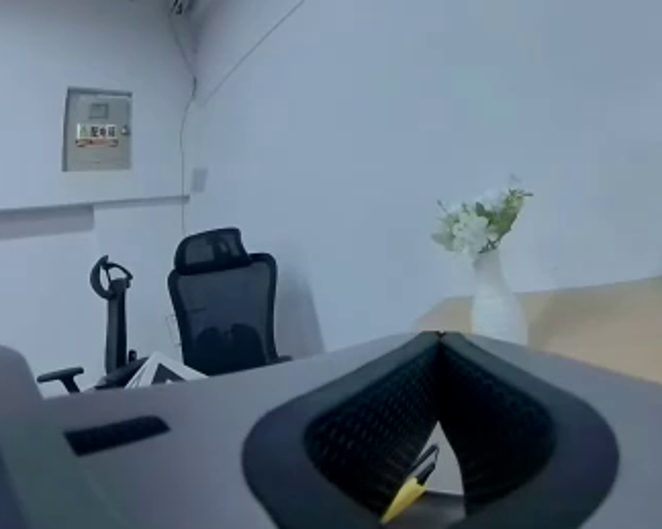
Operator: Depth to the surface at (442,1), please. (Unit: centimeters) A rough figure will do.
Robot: about 70 cm
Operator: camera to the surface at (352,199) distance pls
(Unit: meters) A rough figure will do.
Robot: about 1.19 m
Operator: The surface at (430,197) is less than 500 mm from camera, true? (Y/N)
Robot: N
